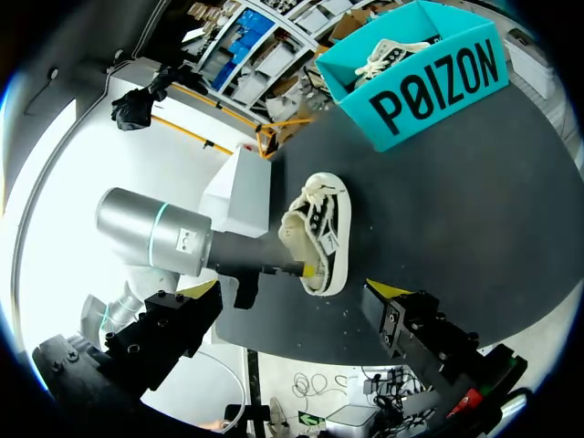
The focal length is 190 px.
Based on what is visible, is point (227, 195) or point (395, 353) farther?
point (227, 195)

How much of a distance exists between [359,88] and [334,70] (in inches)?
11.40

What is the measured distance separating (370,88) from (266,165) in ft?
1.66

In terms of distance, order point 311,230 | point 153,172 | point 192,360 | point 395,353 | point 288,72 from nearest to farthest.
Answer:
point 395,353 → point 311,230 → point 192,360 → point 153,172 → point 288,72

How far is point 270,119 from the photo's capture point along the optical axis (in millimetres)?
2494

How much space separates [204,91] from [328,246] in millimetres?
2158

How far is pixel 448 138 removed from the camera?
246 mm

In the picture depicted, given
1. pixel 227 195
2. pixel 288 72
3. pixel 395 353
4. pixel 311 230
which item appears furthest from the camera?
pixel 288 72

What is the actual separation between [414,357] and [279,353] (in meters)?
0.45

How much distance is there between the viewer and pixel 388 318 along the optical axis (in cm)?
7.3

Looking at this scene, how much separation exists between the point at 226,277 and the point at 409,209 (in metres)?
0.67

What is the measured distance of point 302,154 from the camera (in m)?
0.58

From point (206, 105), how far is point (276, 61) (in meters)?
0.96

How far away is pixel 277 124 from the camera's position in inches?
82.05

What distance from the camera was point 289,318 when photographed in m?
0.41

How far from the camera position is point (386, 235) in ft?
1.00

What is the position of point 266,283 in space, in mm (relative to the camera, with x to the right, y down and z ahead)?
(-74, 184, 510)

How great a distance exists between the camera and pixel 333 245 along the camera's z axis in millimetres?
343

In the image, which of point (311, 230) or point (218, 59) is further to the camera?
point (218, 59)

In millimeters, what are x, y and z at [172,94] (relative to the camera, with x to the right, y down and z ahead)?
(-1393, -1403, 1551)

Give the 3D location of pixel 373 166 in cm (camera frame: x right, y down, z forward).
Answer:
(16.7, -10.4, 36.8)

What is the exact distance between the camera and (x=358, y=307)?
298 millimetres
